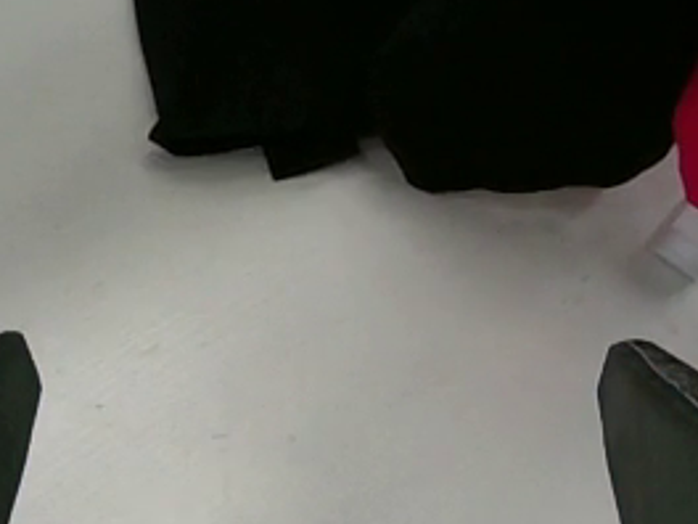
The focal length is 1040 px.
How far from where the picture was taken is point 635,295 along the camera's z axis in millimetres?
572

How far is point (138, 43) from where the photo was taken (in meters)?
0.596

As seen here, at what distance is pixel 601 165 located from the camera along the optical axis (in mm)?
540

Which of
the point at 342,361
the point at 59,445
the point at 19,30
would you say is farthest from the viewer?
the point at 19,30

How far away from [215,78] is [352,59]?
0.258ft

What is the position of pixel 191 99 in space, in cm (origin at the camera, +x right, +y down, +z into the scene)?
(-8.3, -8.6, 54.8)

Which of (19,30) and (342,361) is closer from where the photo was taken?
(342,361)

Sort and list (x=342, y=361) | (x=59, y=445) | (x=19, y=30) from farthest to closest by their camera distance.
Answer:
(x=19, y=30) > (x=342, y=361) > (x=59, y=445)

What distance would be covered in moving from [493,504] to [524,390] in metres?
0.064

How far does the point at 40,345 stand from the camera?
485mm

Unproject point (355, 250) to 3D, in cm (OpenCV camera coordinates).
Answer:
(0.4, -0.7, 54.9)

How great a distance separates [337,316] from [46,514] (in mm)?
168

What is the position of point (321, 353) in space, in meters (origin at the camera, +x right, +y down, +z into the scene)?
(-0.014, 0.045, 0.512)

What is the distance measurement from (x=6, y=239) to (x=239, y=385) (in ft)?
0.449

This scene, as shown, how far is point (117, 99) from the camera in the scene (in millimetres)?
571

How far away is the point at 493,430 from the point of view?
1.673 feet

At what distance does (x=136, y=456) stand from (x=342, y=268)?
145mm

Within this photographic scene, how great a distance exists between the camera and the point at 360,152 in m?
0.585

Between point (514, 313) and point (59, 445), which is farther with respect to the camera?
point (514, 313)

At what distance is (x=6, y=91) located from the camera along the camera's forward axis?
1.832 ft

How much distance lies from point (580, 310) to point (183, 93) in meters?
0.241

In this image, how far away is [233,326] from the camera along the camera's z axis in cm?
51.1
